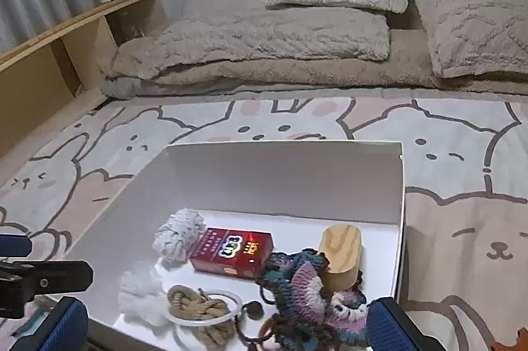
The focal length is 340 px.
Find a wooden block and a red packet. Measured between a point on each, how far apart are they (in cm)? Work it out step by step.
Wooden block: at (340, 243), depth: about 34.3 cm
Red packet: at (233, 253), depth: about 39.3 cm
Offset in the image plane: about 11.3 cm
Depth offset = 39.3 - 34.3 = 5.0 cm
Total distance = sqrt(offset in the image plane^2 + depth offset^2) = sqrt(11.3^2 + 5.0^2) = 12.4 cm
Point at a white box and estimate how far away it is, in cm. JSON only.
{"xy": [285, 189], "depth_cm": 41.4}
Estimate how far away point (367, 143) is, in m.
0.328
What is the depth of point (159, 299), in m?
0.370
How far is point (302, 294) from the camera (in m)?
0.281
